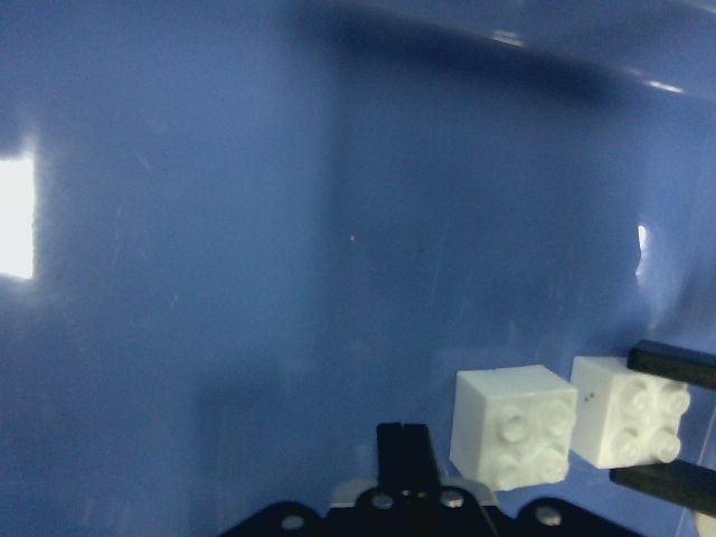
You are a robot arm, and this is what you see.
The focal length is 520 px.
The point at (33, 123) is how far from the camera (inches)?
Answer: Depth: 4.7 inches.
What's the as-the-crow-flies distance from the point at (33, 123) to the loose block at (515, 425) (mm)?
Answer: About 149 millimeters.
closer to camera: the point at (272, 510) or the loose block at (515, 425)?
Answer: The point at (272, 510) is the nearer one.
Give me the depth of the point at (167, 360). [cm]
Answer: 14.0 centimeters.
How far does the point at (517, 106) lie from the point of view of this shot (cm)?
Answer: Somewhere near 15.4 centimeters.
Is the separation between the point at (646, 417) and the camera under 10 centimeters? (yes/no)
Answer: No.
